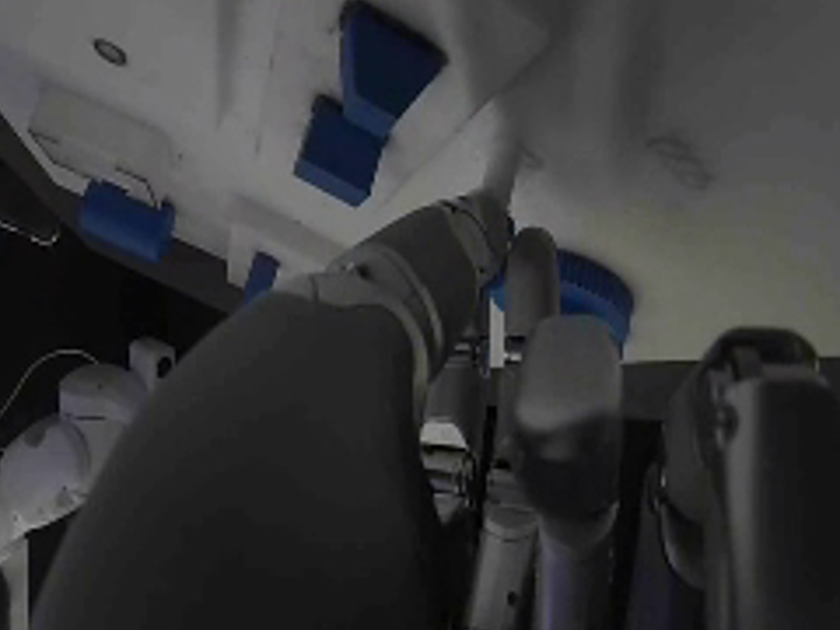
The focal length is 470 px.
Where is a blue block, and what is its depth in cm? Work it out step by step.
Position in the image: (390, 68)
Edge pixels: (340, 52), (415, 97)
Size in the image = √((415 − 340)² + (97 − 52)²) = 87 px
Actual size ≈ 1.6 cm
Distance from the camera = focal length × actual size ÷ size in the image = 470 × 1.6 ÷ 87 = 8.6 cm
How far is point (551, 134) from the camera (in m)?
0.10
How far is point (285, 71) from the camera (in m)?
0.11
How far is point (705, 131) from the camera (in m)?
0.08
